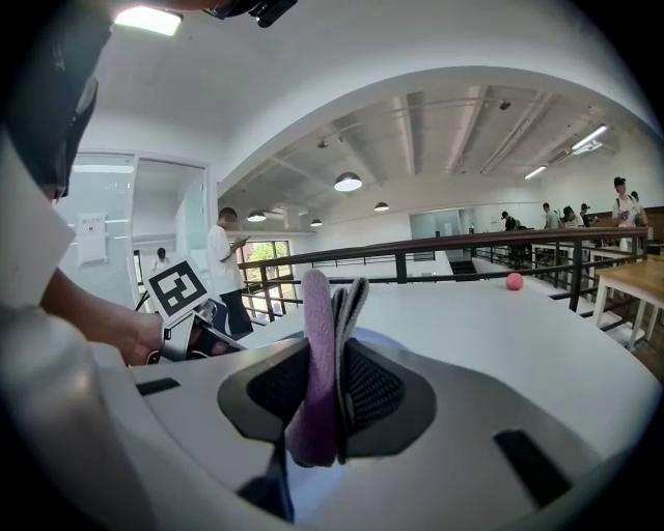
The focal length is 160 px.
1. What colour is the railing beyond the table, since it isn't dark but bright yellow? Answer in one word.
Dark
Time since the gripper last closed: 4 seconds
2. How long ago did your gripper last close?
My gripper last closed 4 seconds ago.
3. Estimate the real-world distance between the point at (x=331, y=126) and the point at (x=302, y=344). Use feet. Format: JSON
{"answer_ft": 12.5}
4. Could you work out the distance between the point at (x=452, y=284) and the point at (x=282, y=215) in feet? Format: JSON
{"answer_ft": 17.7}
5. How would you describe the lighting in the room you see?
Bright indoor lighting
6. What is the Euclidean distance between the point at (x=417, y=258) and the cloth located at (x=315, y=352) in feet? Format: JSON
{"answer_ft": 22.4}
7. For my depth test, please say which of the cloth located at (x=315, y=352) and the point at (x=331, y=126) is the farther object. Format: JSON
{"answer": "point at (x=331, y=126)"}
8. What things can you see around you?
I can see folded cloth in a gripper, a white table, a small round object, a dark railing, a black and white square marker, hanging lamps and several people.
